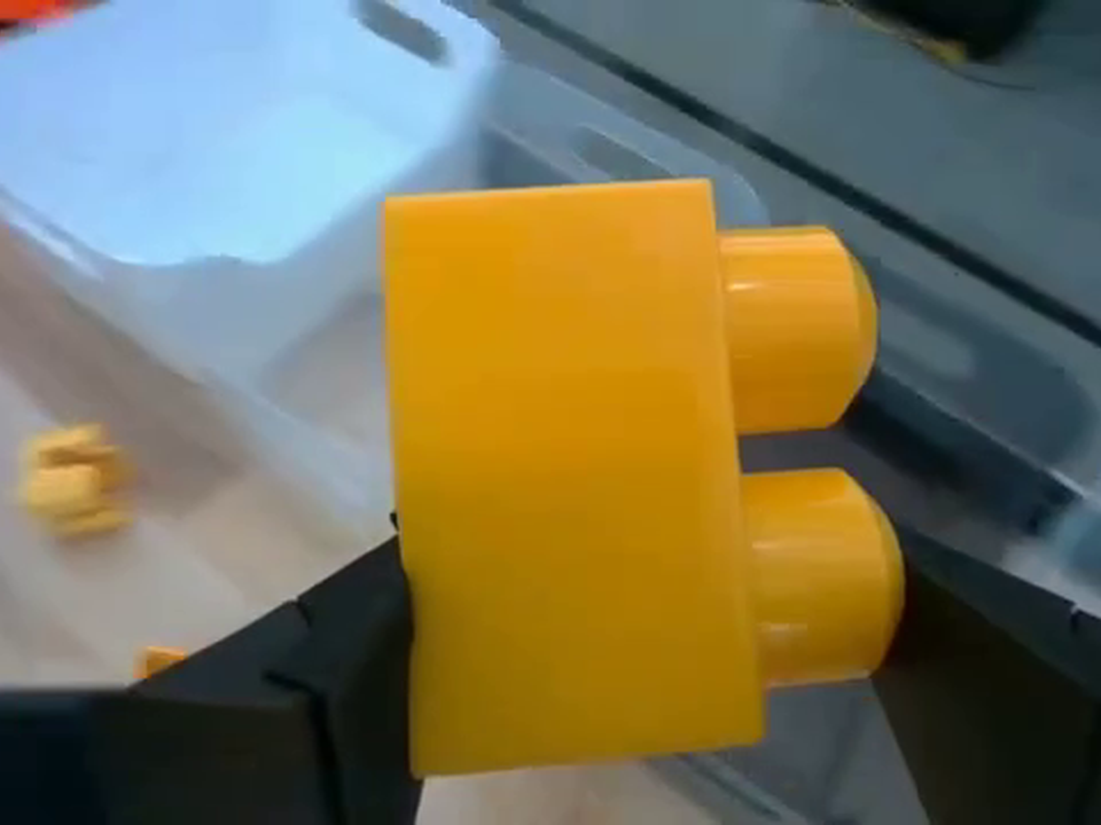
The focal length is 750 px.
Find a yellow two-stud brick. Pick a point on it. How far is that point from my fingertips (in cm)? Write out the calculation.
Where the fingertips would meet: at (659, 543), depth ~ 10.9 cm
Yellow two-stud brick: at (567, 484), depth ~ 8.6 cm
Forward = object depth - fingertip depth = 8.6 - 10.9 = -2.3 cm
Right of the fingertips ~ -1.3 cm
Down from the fingertips ~ -1.1 cm
Straight-line distance = sqrt(forward**2 + right**2 + down**2) = sqrt((-2.3)**2 + (-1.3)**2 + (-1.1)**2) = 2.9 cm
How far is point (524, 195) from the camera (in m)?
0.088
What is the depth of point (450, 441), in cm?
8.5
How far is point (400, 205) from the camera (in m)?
0.088
